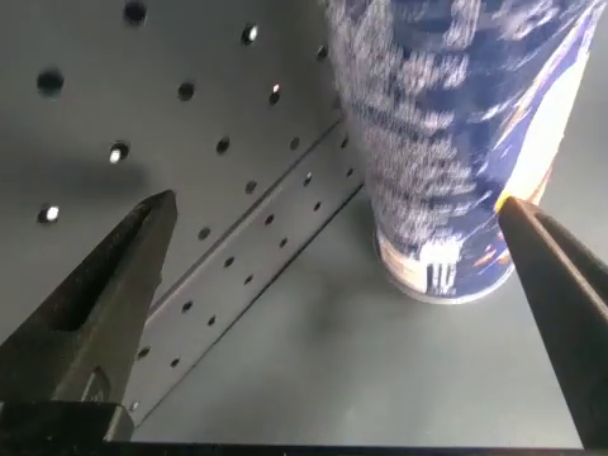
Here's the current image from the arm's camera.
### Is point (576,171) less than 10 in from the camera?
Yes.

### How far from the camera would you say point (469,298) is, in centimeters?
Depth: 18.2 cm.

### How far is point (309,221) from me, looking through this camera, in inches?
8.2 in.

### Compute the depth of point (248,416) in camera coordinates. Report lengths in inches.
I'd say 7.3 in.

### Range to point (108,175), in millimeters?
Point (108,175) sits about 115 mm away.

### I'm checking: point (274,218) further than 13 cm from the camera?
Yes.

